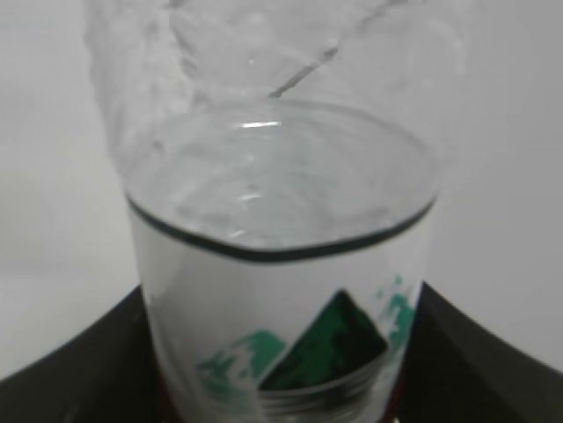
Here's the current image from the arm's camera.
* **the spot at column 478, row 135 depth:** 308 millimetres
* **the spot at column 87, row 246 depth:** 251 millimetres
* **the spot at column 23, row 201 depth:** 238 millimetres
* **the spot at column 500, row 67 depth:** 314 millimetres
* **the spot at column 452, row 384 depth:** 73 millimetres
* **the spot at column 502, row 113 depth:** 306 millimetres
